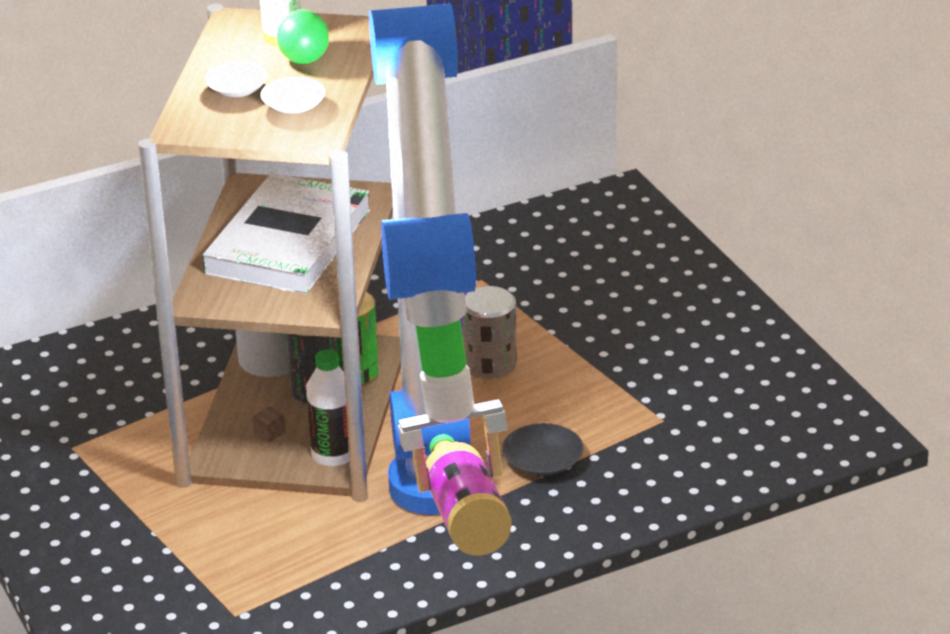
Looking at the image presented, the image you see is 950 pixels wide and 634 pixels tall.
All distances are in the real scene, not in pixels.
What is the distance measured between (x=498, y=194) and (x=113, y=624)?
114.1 cm

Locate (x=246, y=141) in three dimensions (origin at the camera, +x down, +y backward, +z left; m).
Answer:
(-0.212, -3.354, 0.275)

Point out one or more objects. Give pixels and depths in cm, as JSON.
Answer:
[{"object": "block", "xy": [269, 424], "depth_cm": 368.0}]

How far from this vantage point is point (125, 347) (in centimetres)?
391.1

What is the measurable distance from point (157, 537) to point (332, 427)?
0.871ft

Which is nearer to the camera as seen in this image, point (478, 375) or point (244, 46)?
point (244, 46)

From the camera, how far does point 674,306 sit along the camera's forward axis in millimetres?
3958

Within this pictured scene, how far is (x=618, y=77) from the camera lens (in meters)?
5.709

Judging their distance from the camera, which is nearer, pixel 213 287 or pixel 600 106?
pixel 213 287

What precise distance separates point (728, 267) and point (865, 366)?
0.890 m

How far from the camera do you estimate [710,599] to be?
4351mm

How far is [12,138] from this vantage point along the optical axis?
219.39 inches

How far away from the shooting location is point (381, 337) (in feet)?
12.759

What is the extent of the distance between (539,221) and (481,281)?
182 millimetres

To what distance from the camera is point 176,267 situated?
408.9cm

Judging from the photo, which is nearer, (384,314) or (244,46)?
(244,46)

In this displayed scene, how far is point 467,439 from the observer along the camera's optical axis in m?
3.531

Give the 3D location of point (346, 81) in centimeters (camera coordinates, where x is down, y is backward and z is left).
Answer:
(-29.3, -346.6, 16.0)
